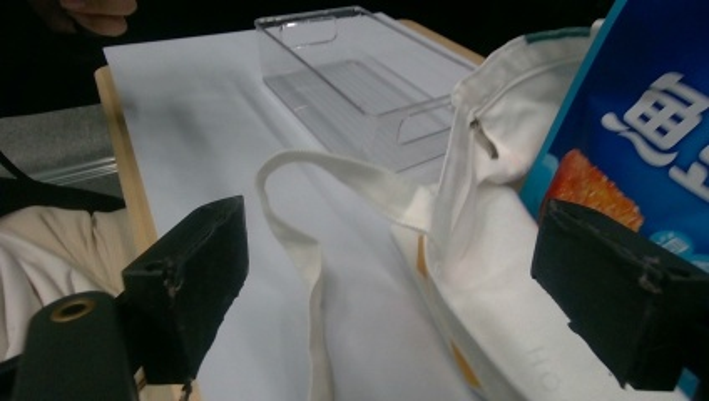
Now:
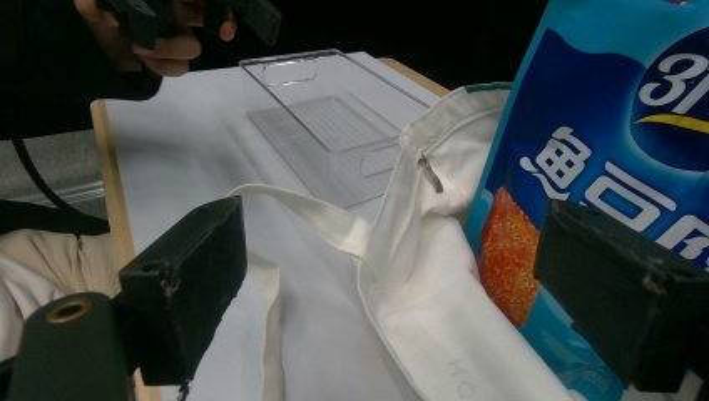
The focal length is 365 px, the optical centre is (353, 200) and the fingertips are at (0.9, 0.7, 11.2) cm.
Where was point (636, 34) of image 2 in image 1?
out of view
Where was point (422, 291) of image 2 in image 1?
[485, 269]
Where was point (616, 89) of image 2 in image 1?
out of view
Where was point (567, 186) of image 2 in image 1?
[673, 145]
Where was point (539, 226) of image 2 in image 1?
[631, 193]
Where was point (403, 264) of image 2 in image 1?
[461, 239]
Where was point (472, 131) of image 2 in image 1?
[528, 89]
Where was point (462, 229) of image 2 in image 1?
[520, 200]
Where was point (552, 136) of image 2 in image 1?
[651, 86]
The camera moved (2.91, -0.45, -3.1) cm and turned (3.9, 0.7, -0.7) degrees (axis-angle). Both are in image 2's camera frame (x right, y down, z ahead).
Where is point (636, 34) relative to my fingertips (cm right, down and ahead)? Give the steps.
Match in image 1: out of view, so can't triangulate
Depth ≈ 17.4 cm
Right of the camera = (x - centre x) · depth / focal length = (636 - 353) · 17.4 / 365 = 13.5 cm
Down from the camera = (y - centre y) · depth / focal length = (34 - 200) · 17.4 / 365 = -7.9 cm
From the fingertips = (right, down, depth) - fingertips = (13.5, -7.9, 17.4) - (0.9, 0.7, 11.2) = (12.6, -8.6, 6.2) cm
Between the fingers? no
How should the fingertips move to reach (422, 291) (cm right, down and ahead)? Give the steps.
Match in image 1: (485, 269)
Lens distortion: small
With the camera's turn undone = (485, 269) rotated by (-3.9, -0.7, 0.7) degrees = (481, 296)
Disparity in x = 481 - 422 = 59 px
Pixels from centre = 481 - 353 = 128 px
Depth = (focal length · move right - pixels from centre · move ahead) / disparity = (365 · 2.91 - 128 · (-3.1)) / 59 = (1062.15 - (-396.8)) / 59 = 1458.95 / 59 = 24.7 cm
Right of the camera = (x - centre x) · depth / focal length = (422 - 353) · 24.7 / 365 = 4.7 cm
Down from the camera = (y - centre y) · depth / focal length = (291 - 200) · 24.7 / 365 = 6.2 cm
From the fingertips = (right, down, depth) - fingertips = (4.7, 6.2, 24.7) - (0.9, 0.7, 11.2) = (3.8, 5.5, 13.5) cm
Between the fingers? no
